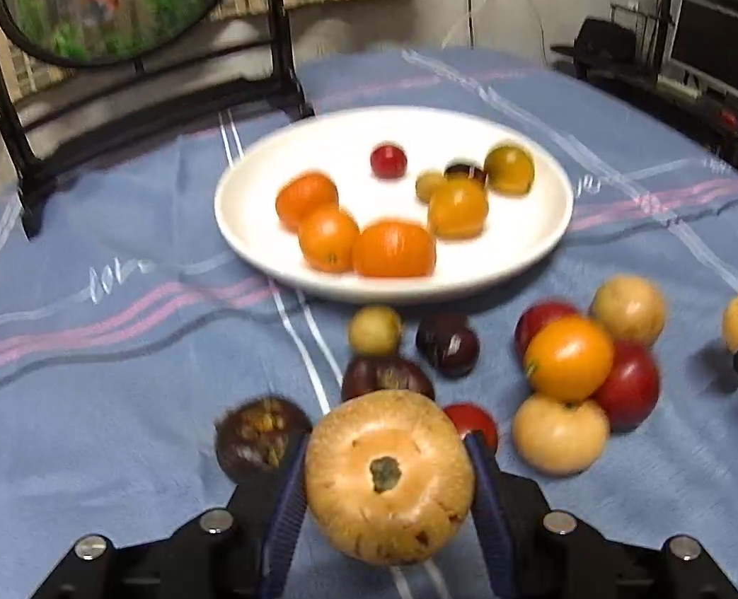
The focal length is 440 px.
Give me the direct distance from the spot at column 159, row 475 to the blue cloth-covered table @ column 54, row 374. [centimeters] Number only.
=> 11.5
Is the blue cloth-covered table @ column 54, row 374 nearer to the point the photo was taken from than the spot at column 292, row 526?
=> No
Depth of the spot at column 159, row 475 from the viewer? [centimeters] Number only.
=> 17.5
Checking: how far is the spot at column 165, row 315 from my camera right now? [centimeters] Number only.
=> 24.9
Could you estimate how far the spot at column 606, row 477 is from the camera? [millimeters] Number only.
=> 163
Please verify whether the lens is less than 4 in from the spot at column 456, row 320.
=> No
